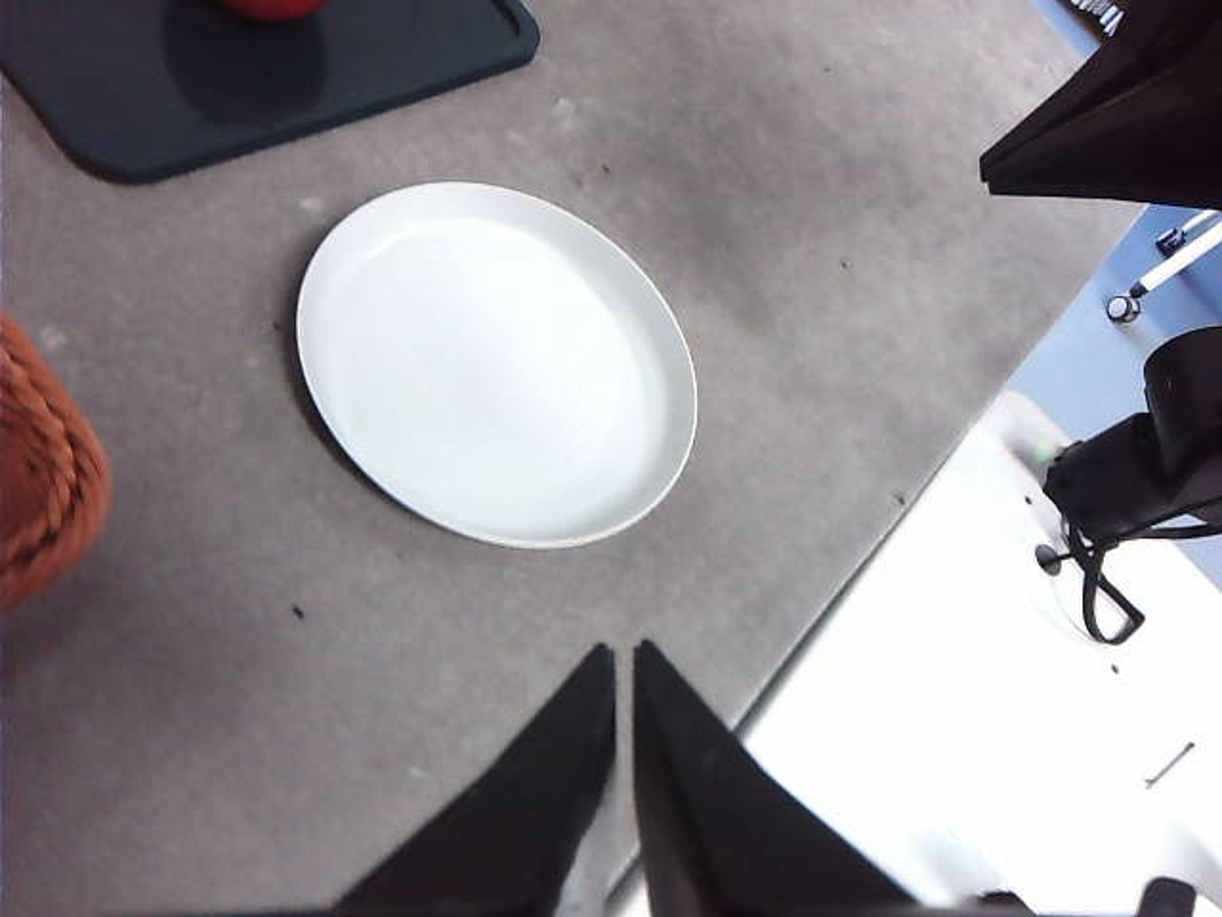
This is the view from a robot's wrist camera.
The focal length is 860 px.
**Question:** Could the gripper sweep through the whole right half of the photo and hit the part of the wicker basket at (52, 459)?
**Answer:** no

**Question:** For someone looking through this camera's viewfinder, is the wicker basket at (52, 459) on their right or left?
**Answer:** left

